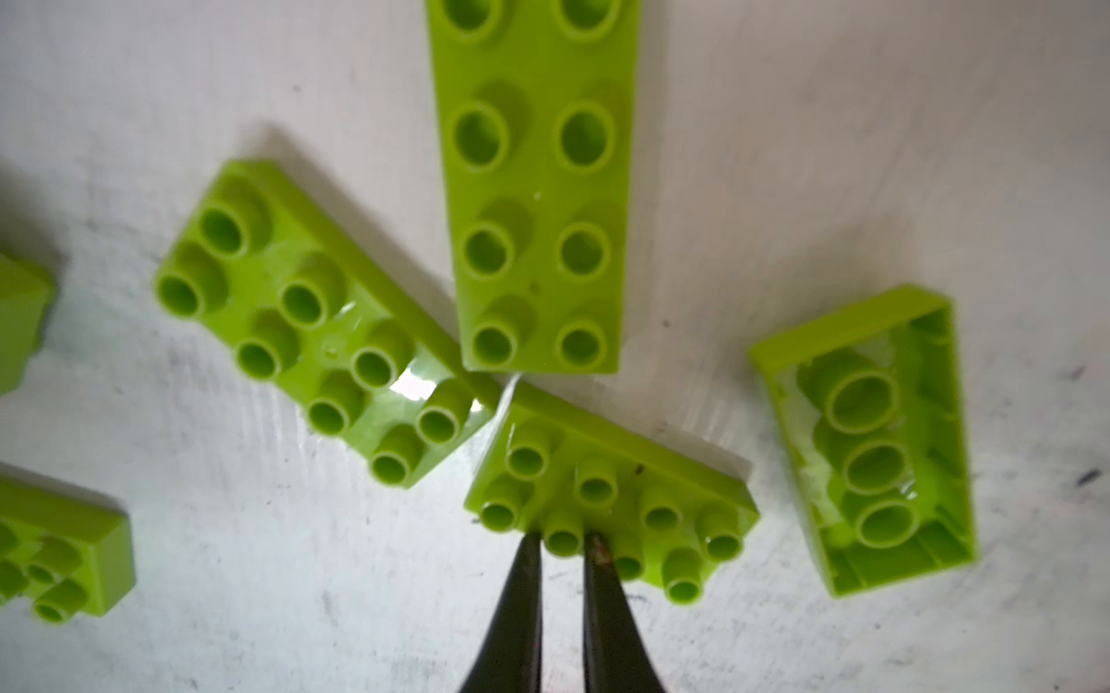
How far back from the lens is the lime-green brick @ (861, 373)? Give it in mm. roughly 75 mm
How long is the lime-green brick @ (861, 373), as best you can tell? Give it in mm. roughly 61 mm
